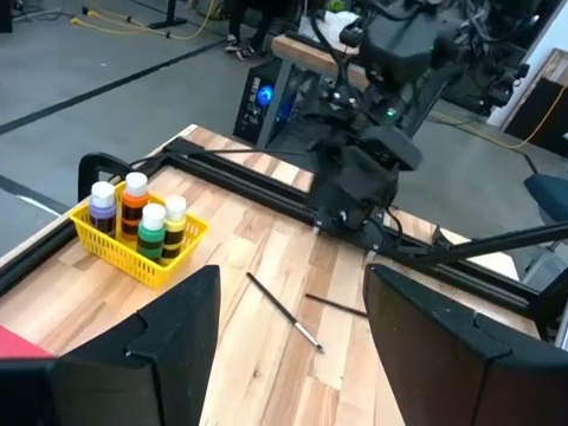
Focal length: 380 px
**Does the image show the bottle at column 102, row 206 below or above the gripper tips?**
In the image, the bottle at column 102, row 206 is above the gripper tips.

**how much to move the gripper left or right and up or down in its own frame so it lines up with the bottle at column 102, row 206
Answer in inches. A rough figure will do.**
To center the bottle at column 102, row 206 on the tool axis, the gripper moves 8 inches left and 4 inches down.

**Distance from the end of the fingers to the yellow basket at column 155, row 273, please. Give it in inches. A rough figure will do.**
Estimated at 16 inches.

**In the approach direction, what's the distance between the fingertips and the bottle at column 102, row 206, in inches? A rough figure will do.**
It's 14 inches.

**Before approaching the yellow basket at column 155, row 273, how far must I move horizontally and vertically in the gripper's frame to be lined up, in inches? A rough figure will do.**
To line the gripper up with the yellow basket at column 155, row 273 in its own frame, it should move 6 inches left and 7 inches down.

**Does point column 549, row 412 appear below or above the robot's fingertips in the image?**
In the image, point column 549, row 412 is below the robot's fingertips.

